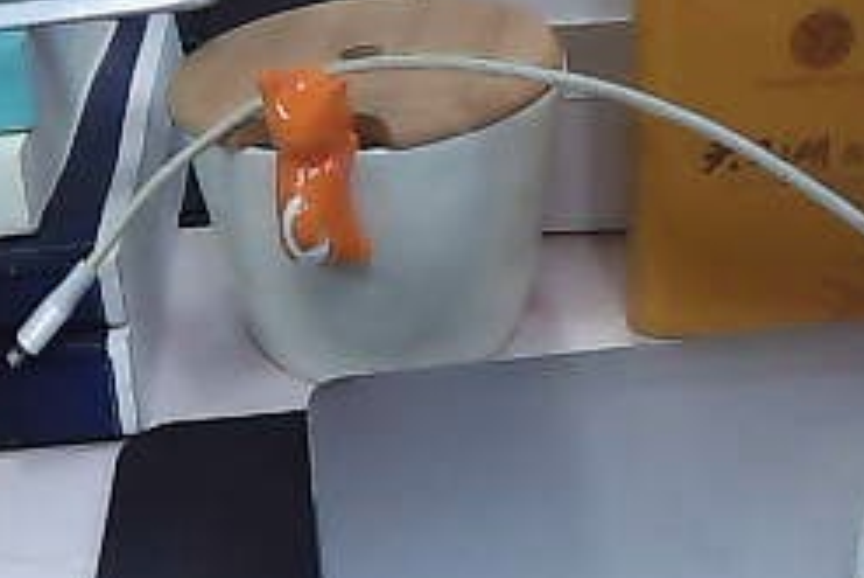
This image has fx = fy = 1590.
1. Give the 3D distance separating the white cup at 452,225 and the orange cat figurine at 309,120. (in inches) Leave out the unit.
2.1
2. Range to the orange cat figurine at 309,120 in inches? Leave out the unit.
14.6
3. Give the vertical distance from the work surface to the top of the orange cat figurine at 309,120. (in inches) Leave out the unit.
3.6
